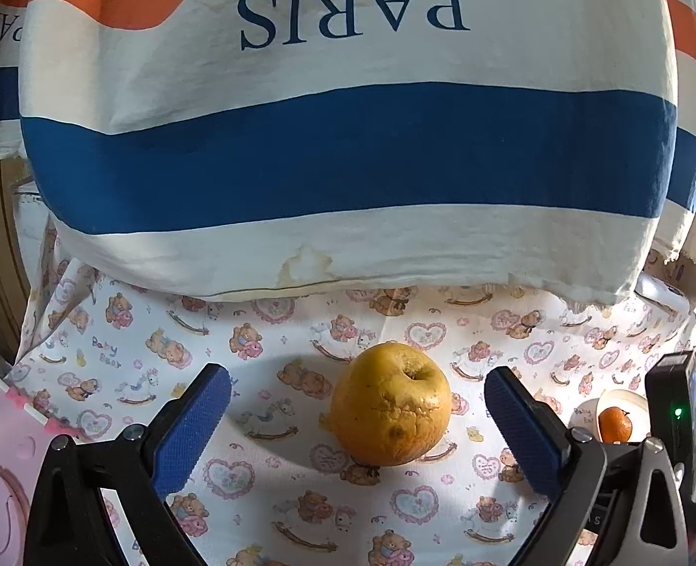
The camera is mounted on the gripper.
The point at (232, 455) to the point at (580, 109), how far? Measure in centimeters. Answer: 30.5
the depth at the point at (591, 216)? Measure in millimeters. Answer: 113
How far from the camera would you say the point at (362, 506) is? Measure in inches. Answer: 6.7
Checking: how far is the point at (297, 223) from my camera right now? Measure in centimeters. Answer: 15.6
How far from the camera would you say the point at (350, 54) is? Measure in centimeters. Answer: 12.5
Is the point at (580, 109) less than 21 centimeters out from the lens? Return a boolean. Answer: true
